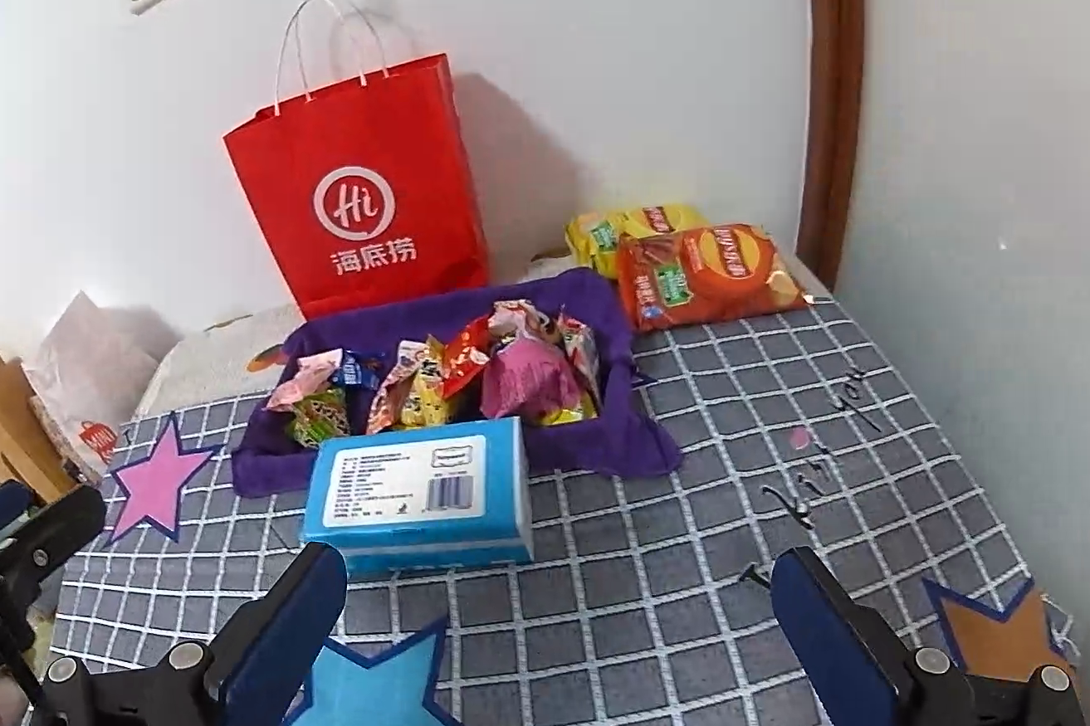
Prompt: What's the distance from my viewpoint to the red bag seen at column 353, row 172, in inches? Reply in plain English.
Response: The red bag seen at column 353, row 172 sits 16.8 inches from the camera.

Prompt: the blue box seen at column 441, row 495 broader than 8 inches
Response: No.

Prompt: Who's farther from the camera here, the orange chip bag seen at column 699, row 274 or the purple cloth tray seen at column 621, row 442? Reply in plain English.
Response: Of the orange chip bag seen at column 699, row 274 and the purple cloth tray seen at column 621, row 442, the more distant from the viewpoint is the orange chip bag.

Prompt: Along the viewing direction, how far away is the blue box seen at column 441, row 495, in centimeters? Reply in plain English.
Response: Relative to the camera, the blue box seen at column 441, row 495 sits at a depth of 31.5 centimeters.

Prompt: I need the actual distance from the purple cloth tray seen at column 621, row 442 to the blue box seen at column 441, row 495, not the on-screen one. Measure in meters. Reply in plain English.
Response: Going straight from the purple cloth tray seen at column 621, row 442 to the blue box seen at column 441, row 495 covers 0.138 meters.

